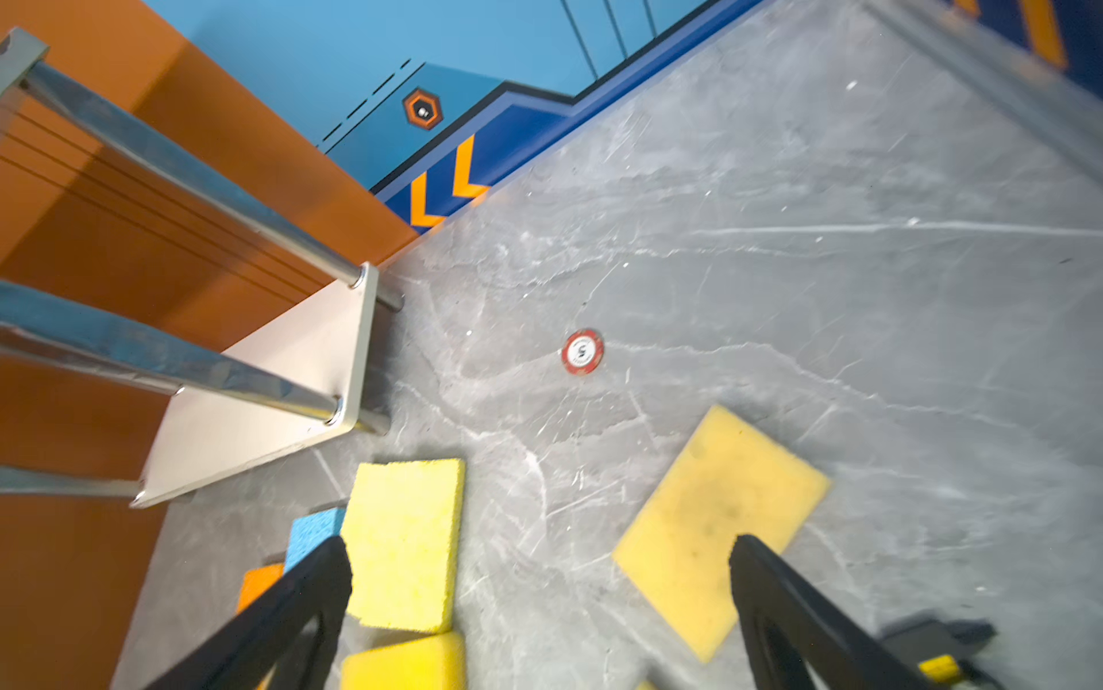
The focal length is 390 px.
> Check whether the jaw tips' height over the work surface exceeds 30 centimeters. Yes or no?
No.
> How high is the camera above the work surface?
28.6 centimeters.
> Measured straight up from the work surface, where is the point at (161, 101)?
27.5 centimeters.
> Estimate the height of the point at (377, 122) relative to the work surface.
12.9 centimeters.
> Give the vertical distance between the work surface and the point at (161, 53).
29.4 centimeters.
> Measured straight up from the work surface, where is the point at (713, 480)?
2.1 centimeters.
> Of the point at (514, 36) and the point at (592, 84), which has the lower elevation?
The point at (592, 84).
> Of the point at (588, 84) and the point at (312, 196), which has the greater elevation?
The point at (312, 196).
